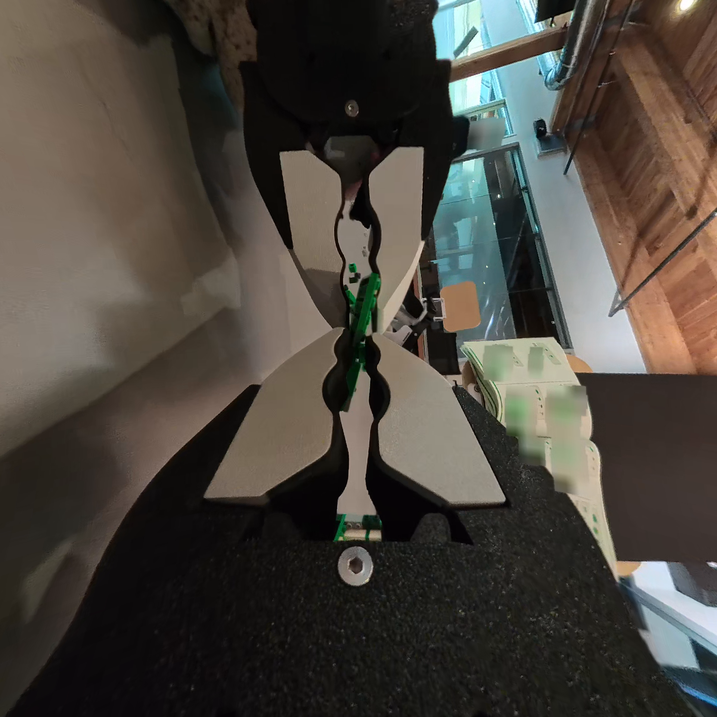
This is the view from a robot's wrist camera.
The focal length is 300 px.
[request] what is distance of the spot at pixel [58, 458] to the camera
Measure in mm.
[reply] about 89 millimetres
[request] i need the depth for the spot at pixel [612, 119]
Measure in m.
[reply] about 4.043 metres
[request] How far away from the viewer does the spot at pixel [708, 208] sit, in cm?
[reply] about 255.3 centimetres
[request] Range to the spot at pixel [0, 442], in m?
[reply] about 0.078 metres
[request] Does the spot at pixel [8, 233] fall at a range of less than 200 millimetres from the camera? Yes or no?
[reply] yes
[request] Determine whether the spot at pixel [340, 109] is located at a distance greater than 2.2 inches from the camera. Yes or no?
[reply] yes
